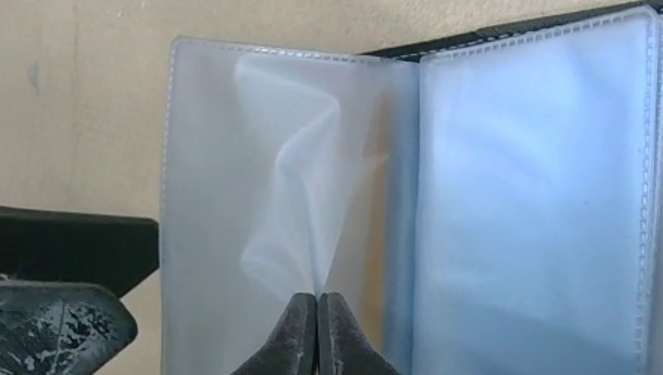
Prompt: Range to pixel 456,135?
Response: 15 cm

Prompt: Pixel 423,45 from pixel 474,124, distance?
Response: 3 cm

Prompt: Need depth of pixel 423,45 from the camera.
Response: 17 cm

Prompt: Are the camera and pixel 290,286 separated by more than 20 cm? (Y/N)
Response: N

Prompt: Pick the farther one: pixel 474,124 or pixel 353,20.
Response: Pixel 353,20

